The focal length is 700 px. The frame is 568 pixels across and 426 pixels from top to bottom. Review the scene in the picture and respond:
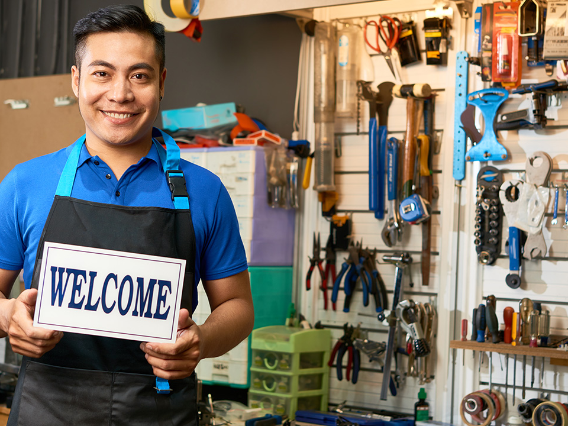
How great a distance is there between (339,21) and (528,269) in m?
1.80

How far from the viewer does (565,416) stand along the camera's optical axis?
133 inches

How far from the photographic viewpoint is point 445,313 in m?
3.84

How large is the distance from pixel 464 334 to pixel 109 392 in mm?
2470

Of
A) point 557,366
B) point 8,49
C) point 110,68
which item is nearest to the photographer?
point 110,68

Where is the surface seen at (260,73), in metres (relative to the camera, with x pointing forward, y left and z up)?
(4.37, 0.15, 0.87)

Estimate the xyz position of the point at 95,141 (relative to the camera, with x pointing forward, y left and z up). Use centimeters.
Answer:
(170, 46, 18)

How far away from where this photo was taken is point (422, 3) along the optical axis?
13.1 ft

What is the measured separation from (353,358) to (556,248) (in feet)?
4.04

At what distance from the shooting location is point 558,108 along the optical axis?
364 centimetres

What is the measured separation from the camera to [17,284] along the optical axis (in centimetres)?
419

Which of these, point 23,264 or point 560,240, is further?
point 560,240

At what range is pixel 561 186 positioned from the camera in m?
3.59

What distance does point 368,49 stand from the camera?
414 centimetres

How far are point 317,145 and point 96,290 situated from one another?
2835 mm

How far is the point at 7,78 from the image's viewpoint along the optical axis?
192 inches

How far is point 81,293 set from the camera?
4.64ft

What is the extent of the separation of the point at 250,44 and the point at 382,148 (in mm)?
1114

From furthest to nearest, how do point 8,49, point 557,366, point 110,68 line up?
1. point 8,49
2. point 557,366
3. point 110,68

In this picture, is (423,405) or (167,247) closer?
(167,247)

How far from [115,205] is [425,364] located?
2607mm

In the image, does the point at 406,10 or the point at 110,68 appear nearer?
the point at 110,68

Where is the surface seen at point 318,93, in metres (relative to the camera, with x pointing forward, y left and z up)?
(4.14, -0.20, 0.71)
